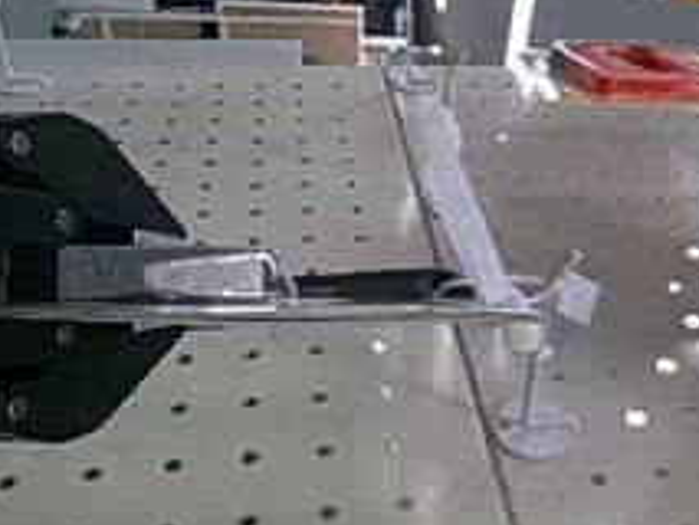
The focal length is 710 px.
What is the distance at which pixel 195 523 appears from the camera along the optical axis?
27.0cm

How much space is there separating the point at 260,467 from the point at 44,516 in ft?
0.25

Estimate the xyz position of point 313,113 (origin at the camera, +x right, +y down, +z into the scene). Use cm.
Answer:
(-2.3, -10.8, 53.1)

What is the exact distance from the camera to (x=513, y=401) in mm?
310

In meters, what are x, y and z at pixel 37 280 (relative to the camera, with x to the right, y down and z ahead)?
(-0.047, 0.003, 0.119)

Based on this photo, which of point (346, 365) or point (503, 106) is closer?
point (346, 365)

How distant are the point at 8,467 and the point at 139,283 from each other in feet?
0.68

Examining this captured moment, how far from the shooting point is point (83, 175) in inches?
4.99

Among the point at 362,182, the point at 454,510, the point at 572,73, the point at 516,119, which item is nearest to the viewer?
the point at 454,510

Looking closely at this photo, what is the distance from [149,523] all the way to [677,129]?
46.5cm

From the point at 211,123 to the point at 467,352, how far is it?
0.899ft

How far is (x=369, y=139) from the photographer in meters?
0.50

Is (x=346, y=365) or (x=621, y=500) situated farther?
(x=346, y=365)

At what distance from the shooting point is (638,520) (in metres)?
0.26

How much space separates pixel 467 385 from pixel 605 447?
2.66 inches

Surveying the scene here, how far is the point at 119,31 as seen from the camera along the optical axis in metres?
4.84

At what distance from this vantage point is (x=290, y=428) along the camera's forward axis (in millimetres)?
304

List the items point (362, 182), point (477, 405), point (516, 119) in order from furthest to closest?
point (516, 119) → point (362, 182) → point (477, 405)

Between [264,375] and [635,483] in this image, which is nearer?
[635,483]

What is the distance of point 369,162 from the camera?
478mm

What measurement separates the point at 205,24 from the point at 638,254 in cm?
489.4

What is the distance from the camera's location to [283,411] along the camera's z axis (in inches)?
12.25

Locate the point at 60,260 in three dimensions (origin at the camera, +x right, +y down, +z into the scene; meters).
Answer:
(-0.044, 0.000, 0.119)
